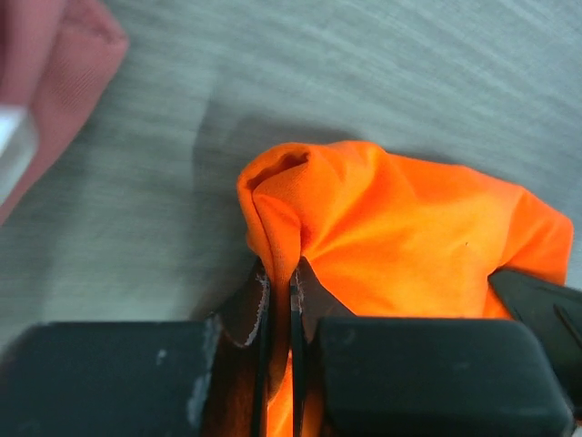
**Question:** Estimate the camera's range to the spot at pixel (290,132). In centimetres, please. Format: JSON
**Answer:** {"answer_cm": 14.3}

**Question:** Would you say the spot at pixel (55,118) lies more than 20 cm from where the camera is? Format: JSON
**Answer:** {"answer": false}

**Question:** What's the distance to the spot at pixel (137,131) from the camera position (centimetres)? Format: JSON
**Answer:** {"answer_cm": 11.9}

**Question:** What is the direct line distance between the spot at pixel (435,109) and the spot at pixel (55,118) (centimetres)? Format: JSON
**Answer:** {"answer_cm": 15.5}

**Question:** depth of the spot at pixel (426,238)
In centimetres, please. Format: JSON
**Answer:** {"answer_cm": 17.1}

